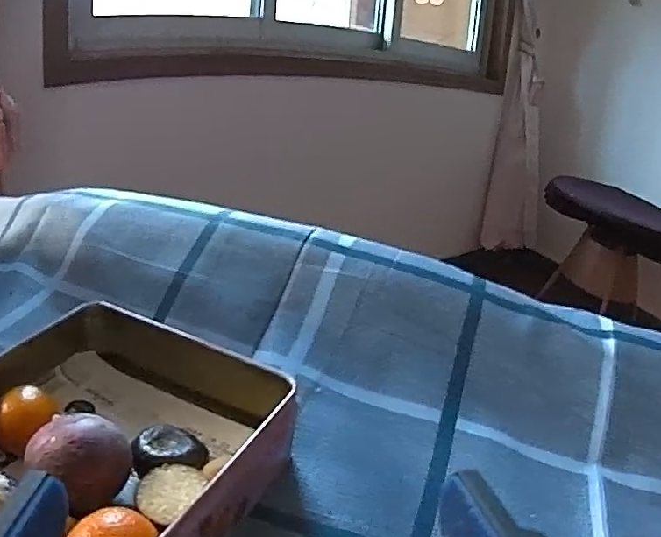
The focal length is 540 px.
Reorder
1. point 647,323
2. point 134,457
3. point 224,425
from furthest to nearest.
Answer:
point 647,323 → point 224,425 → point 134,457

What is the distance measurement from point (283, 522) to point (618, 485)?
213 mm

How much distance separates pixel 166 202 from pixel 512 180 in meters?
2.177

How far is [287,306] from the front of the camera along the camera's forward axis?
14.70 inches

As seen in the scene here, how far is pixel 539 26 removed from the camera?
2.146m

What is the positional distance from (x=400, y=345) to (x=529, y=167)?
7.245ft

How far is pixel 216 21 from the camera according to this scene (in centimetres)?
130.5

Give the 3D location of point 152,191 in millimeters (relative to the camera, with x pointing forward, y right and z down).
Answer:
(1297, -443, -202)

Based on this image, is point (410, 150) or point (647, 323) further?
point (647, 323)

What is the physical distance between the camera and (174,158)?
1.303 meters

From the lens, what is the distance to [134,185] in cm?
125.1

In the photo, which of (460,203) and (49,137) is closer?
(49,137)

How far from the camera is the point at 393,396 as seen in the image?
32.8cm

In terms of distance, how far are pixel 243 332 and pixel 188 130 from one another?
3.493 ft

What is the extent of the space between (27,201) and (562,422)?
492 millimetres

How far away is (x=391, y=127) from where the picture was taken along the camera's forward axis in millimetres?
1831

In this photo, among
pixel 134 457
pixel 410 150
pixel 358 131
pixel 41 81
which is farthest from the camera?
pixel 410 150

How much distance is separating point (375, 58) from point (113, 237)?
4.894 feet

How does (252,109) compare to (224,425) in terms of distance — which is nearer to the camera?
(224,425)

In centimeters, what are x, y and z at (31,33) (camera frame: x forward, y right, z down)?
(92.6, -60.3, -52.1)

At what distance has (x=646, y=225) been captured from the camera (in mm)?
1704

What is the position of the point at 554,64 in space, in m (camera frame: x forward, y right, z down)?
(2.291, 1.095, -0.992)

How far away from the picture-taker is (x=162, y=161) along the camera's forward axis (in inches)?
50.50
